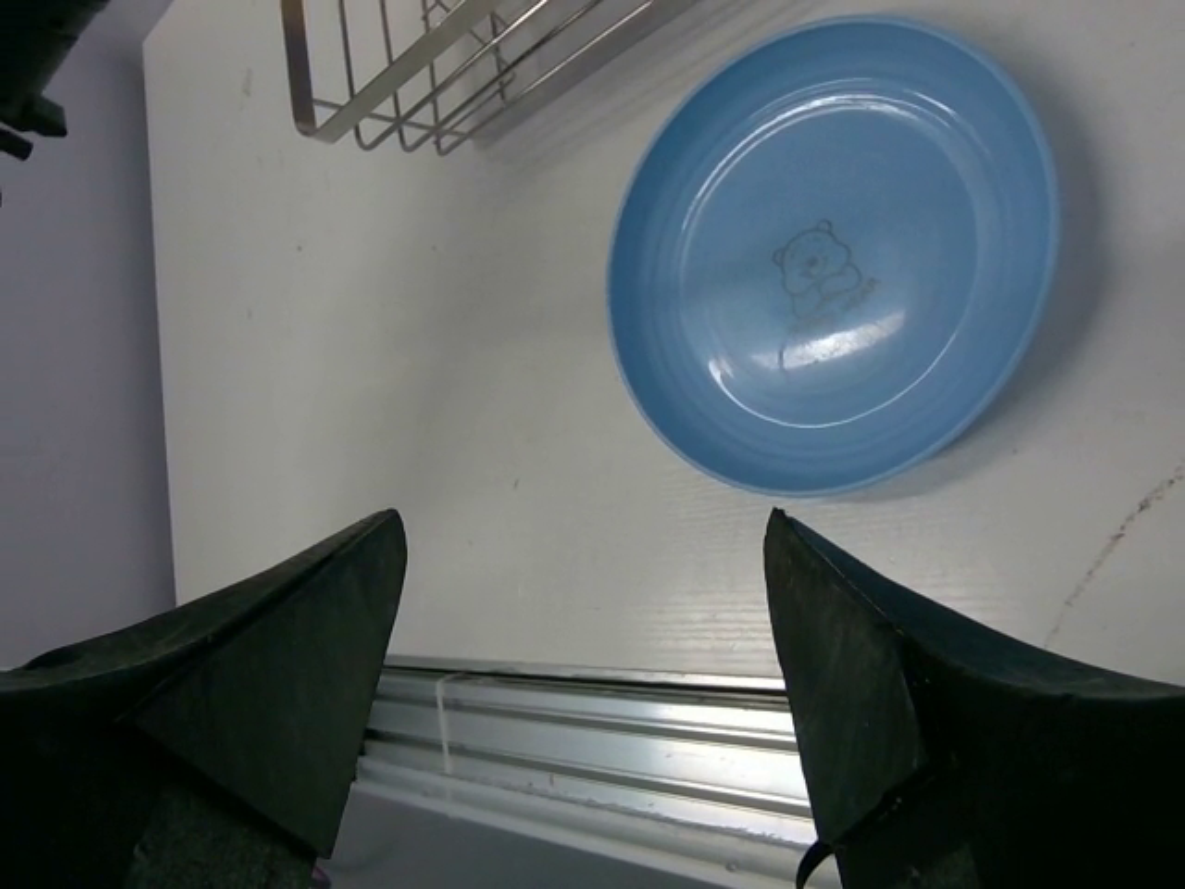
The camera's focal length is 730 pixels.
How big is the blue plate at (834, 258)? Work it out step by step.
Real size ≈ 19.6 cm
Edges: (705, 469), (962, 42)
Size in the image = √((962 - 705)² + (469 - 42)²) = 498 px
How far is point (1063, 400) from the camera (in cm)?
26.8
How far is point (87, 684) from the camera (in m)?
0.063
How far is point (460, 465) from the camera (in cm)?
48.7
